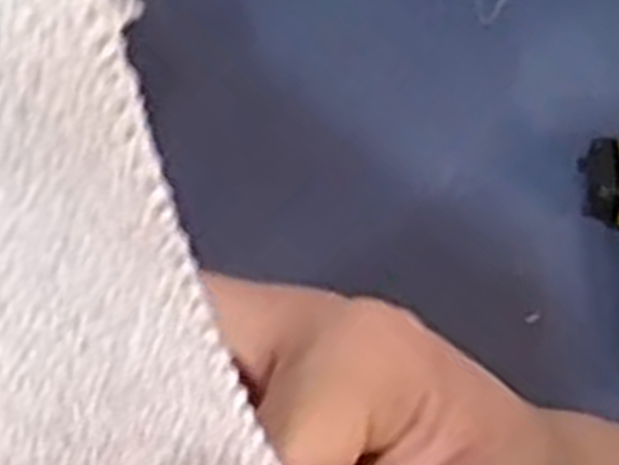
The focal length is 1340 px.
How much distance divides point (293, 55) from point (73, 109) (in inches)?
28.12

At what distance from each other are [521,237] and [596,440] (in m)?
0.550

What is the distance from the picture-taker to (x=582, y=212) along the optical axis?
891 mm

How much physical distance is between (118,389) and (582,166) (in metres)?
0.684

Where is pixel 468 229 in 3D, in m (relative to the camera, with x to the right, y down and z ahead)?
(0.105, -0.002, 0.886)

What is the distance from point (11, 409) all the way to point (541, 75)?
2.458 feet

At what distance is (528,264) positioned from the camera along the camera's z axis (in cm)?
87.7

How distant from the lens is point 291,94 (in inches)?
35.83

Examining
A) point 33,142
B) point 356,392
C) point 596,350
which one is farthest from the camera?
point 596,350

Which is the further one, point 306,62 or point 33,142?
point 306,62

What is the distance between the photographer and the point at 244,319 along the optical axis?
0.291 m

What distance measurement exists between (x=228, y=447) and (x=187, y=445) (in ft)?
0.033

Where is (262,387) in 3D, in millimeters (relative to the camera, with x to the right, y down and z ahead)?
(-10, 34, 288)

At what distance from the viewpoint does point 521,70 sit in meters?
0.920

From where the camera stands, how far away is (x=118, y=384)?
0.224m

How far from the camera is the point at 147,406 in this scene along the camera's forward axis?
0.755 ft

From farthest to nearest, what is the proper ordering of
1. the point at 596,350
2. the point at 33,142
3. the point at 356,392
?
the point at 596,350, the point at 356,392, the point at 33,142

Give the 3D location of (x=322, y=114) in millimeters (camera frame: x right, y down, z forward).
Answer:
(8, -78, 907)

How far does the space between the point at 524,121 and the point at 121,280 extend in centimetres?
72.3

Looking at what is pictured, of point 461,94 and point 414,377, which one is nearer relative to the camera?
point 414,377

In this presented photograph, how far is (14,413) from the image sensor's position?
0.209 metres

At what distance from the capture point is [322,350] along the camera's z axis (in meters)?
0.283

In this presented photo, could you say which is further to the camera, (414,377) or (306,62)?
(306,62)
